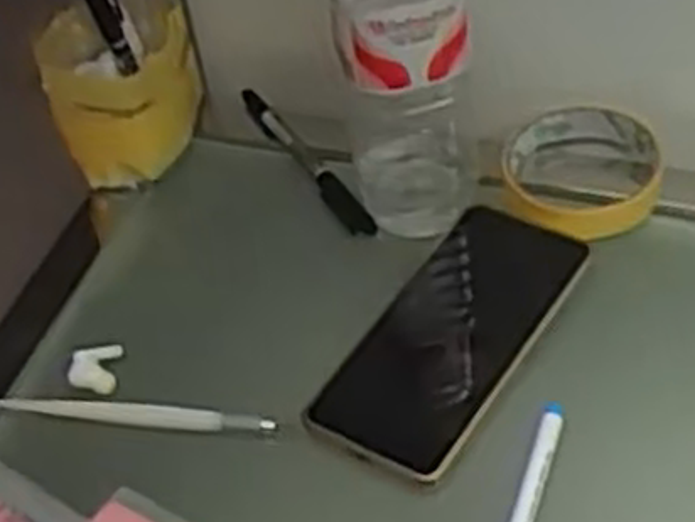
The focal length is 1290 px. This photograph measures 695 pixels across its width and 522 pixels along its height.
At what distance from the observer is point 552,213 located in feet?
2.15

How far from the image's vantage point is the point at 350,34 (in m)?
0.59

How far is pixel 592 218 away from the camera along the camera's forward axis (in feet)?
2.14

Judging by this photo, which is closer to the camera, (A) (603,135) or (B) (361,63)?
(B) (361,63)

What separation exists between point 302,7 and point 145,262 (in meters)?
0.16

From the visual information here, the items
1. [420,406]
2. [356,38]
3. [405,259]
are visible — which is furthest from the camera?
[420,406]

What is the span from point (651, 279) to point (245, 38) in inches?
10.53

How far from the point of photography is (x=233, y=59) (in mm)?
760

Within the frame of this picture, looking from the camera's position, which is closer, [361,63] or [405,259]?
[361,63]

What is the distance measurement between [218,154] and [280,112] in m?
0.05

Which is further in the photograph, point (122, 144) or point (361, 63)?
point (122, 144)

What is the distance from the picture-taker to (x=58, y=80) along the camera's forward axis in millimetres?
670

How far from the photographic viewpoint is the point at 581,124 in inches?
27.92

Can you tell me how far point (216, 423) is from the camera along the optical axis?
0.61 metres

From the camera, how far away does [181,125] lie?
0.72 meters

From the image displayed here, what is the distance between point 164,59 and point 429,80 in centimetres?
18.4

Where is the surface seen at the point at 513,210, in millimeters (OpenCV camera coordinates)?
(86, -26, 666)

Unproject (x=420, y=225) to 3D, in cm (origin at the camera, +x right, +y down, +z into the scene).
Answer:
(3.8, -1.8, 66.7)

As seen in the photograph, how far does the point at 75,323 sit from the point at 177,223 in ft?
0.26

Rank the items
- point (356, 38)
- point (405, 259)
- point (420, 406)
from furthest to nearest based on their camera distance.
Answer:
point (420, 406), point (405, 259), point (356, 38)

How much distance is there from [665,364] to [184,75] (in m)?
0.31

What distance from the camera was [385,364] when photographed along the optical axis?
753 millimetres

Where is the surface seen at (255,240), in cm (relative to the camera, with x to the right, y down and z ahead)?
(-4.8, -1.1, 68.8)
